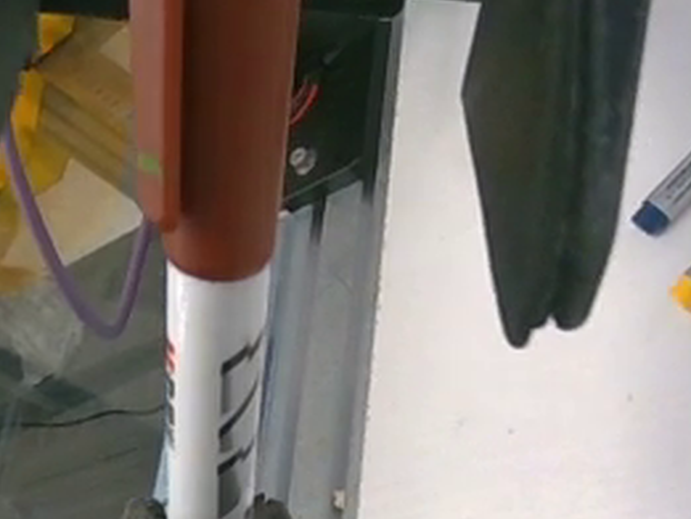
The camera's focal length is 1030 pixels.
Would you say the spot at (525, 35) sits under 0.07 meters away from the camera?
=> No.
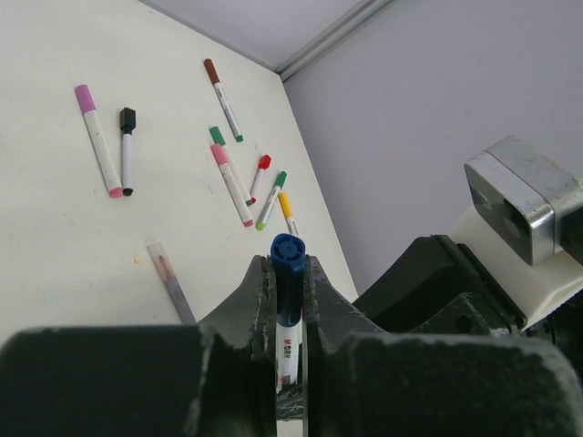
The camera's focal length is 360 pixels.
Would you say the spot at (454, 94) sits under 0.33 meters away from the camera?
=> No.
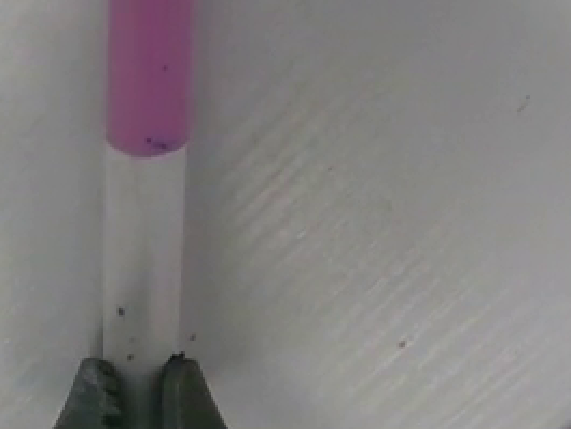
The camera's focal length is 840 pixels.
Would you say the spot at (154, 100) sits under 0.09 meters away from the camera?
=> No.
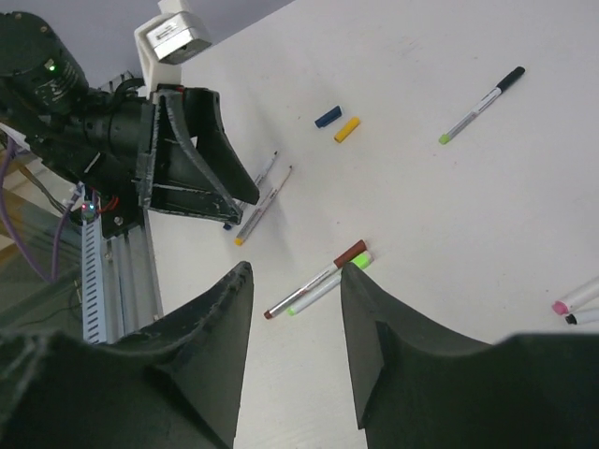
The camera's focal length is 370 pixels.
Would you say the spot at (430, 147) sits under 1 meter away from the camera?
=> Yes.
